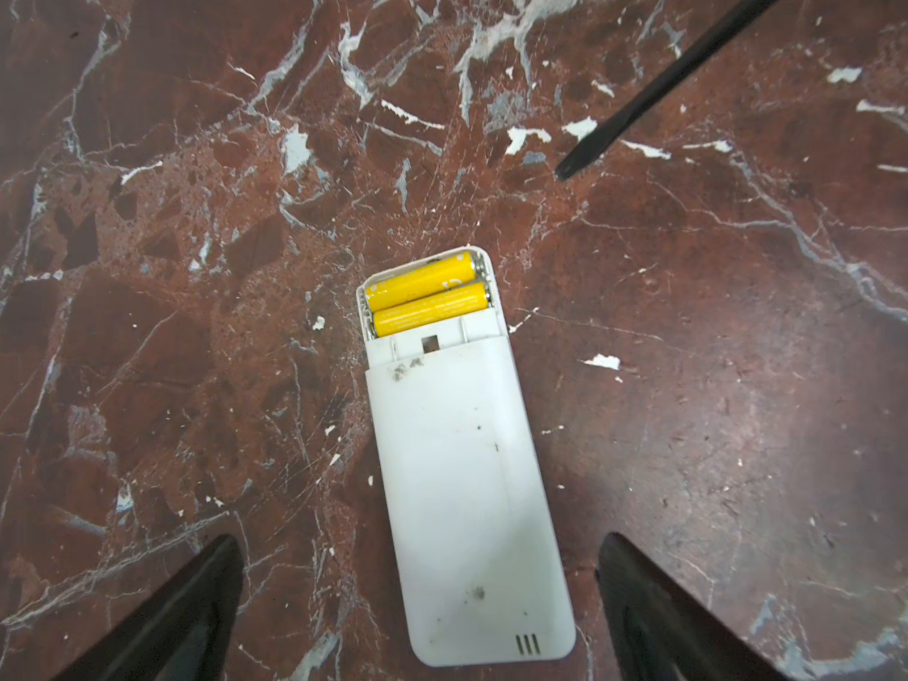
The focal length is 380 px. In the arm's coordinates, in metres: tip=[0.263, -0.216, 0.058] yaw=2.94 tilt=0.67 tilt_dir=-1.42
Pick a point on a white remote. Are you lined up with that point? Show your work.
White remote: at (466, 471)
Going straight down, the gripper lands at: (444, 519)
Gap right in the image: about 0.007 m
Gap up in the image: about 0.015 m
Image right, in the arm's axes = (cos(yaw), sin(yaw)) = (cos(2.94), sin(2.94)) = (-0.980, 0.200)
Image up, in the arm's axes = (-sin(yaw), cos(yaw)) = (-0.200, -0.980)
Move = gap right * image right + gap up * image up = 0.007 * (-0.980, 0.200) + 0.015 * (-0.200, -0.980) = (-0.010, -0.013) m
New position = tip + move = (0.263, -0.216) + (-0.010, -0.013) = (0.253, -0.229) m
Distance to move = sqrt((-0.010)^2 + (-0.013)^2) = 0.016 m
Lined up (within 0.02 m)? 0.016 < 0.02, so yes
